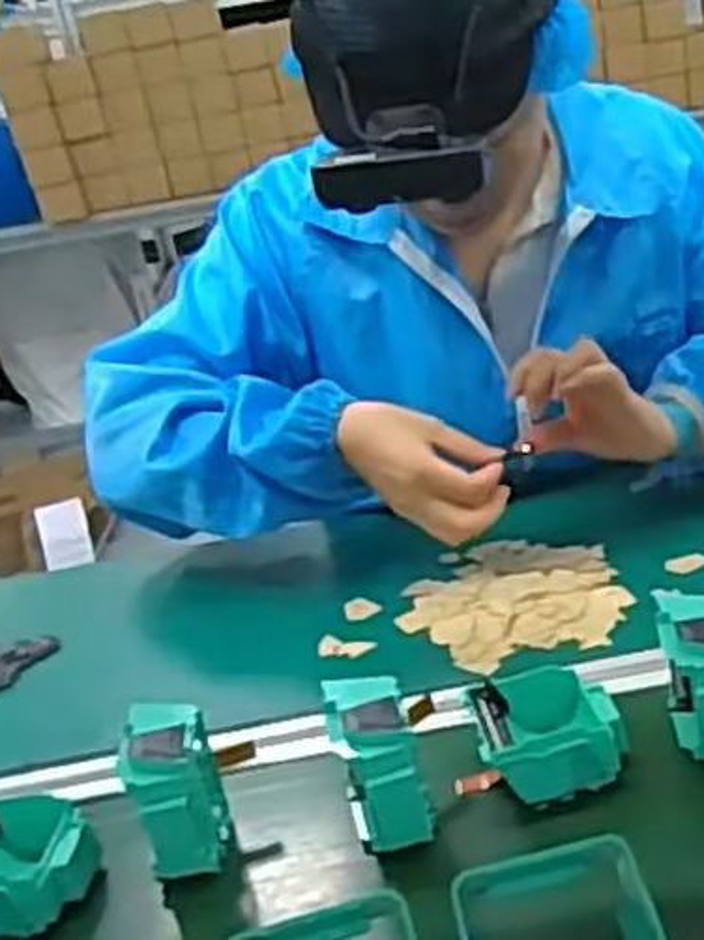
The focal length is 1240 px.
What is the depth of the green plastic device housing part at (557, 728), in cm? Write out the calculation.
Edge pixels: (476, 736), (627, 736)
Physical size ≈ 8.3 cm
Apparent size = 627 − 476 = 151 px
Distance = focal length × physical size / apparent size = 1240 × 8.3 / 151 = 68.2 cm
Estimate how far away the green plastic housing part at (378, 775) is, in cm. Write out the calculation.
Edge pixels: (355, 678), (403, 849)
Physical size ≈ 9.4 cm
Apparent size = √((403 − 355)² + (849 − 678)²) = 178 px
Distance = focal length × physical size / apparent size = 1240 × 9.4 / 178 = 65.5 cm
